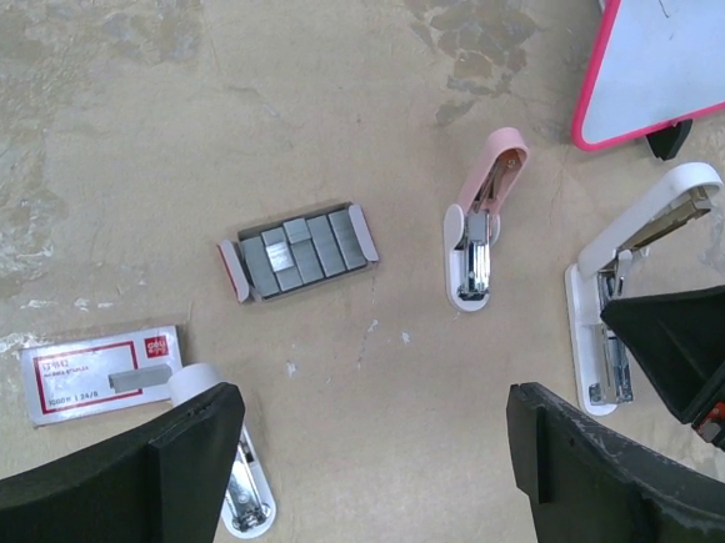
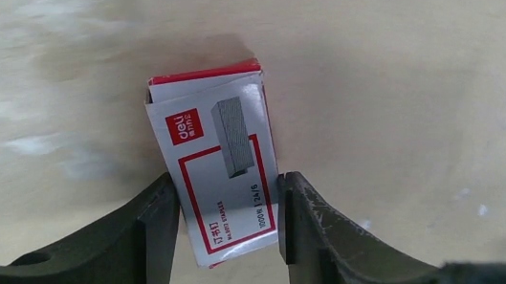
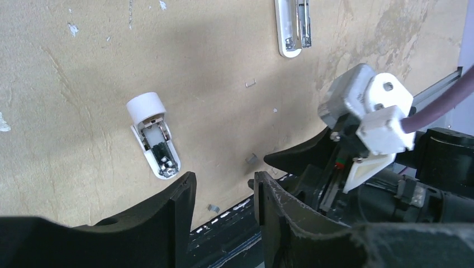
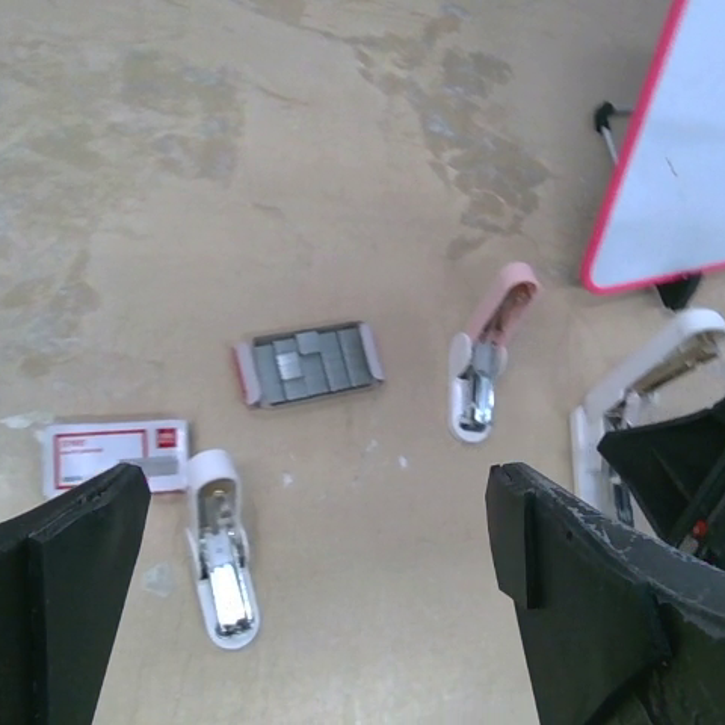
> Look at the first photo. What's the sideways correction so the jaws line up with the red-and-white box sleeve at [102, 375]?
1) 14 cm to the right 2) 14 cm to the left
2)
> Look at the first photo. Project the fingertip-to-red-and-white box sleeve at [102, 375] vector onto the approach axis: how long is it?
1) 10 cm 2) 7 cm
2)
